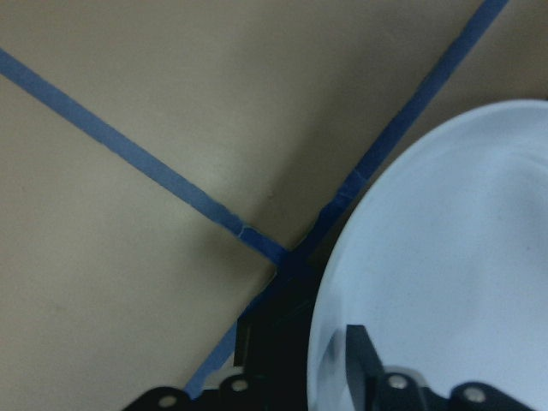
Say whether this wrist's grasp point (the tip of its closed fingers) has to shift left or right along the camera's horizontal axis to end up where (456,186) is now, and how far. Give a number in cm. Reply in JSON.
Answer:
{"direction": "right", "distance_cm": 7.5}

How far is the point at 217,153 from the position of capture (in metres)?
0.191

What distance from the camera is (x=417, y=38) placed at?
0.604ft

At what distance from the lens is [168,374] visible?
0.211 metres

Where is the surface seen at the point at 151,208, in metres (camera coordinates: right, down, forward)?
(-0.062, 0.002, 0.194)

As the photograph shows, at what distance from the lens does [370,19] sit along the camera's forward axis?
182 millimetres

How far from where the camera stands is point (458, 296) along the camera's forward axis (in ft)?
0.641

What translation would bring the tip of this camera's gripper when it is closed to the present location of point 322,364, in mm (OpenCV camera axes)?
(7, 7, 3)

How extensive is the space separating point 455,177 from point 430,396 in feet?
0.364

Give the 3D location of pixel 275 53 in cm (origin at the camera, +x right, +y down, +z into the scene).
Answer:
(-0.1, -7.0, 18.3)

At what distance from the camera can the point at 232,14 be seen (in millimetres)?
180

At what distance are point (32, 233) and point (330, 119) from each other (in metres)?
0.155

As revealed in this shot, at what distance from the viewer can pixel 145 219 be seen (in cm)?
19.5

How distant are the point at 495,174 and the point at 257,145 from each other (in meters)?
0.116

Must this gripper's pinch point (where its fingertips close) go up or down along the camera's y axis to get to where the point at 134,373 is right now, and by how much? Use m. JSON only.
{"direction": "down", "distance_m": 0.031}

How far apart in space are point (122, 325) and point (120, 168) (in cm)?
8.2

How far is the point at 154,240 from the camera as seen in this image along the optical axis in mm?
197

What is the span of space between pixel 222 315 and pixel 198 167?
0.078 metres

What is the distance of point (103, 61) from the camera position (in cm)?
18.1

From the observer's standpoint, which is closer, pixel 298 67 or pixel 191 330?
pixel 298 67

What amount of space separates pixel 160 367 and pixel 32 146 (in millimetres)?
128

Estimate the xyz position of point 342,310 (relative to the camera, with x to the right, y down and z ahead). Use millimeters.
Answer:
(31, 50, 189)

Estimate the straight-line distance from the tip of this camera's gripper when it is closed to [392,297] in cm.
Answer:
5.9
